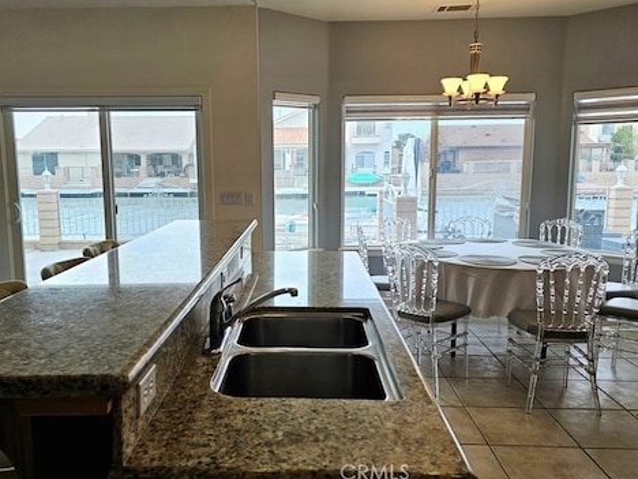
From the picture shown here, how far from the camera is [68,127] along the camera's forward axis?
4.49 m

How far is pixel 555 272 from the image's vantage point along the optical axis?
327 cm

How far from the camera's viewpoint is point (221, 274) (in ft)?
6.52

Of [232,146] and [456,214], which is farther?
[456,214]

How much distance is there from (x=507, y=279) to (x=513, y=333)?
46.2 inches

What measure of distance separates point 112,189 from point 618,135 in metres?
4.76

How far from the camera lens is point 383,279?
447 centimetres

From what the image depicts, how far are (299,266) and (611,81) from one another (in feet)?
12.6

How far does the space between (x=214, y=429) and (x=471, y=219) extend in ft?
14.9

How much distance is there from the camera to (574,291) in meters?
3.22

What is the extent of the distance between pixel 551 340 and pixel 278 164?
281cm

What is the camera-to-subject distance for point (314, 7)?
14.9ft

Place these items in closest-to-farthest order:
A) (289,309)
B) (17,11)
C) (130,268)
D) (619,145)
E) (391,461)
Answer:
(391,461)
(130,268)
(289,309)
(17,11)
(619,145)

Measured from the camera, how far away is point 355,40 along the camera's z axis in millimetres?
5098

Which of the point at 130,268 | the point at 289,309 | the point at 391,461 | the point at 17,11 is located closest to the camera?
the point at 391,461

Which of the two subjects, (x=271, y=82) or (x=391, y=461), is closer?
(x=391, y=461)

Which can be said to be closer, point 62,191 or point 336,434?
point 336,434

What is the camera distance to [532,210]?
544cm

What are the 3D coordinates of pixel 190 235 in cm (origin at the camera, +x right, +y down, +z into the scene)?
(-61, -2, 237)

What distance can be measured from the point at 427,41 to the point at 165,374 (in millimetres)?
4786

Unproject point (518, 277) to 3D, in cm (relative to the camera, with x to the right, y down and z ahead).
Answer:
(127, 25, 340)

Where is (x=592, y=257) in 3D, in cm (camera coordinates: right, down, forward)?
(167, 11, 329)

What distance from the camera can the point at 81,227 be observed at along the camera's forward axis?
15.3ft
